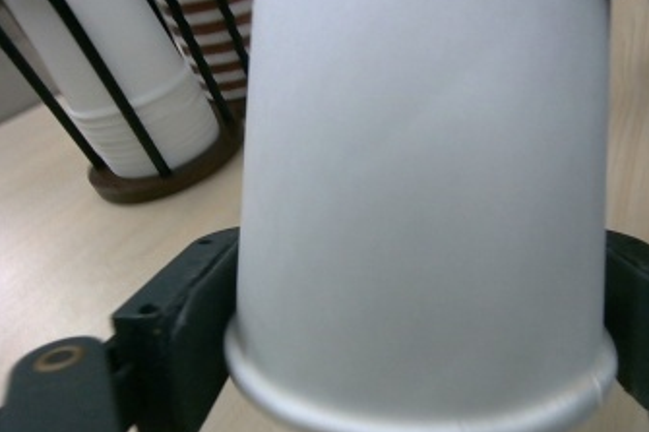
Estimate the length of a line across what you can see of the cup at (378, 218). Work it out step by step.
True size ≈ 5.7 cm
Endpoints: (243, 218), (603, 218)
Size in pixels = 603 − 243 = 360 px
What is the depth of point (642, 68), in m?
0.27
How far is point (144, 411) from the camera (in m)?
0.07
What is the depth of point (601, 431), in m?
0.12
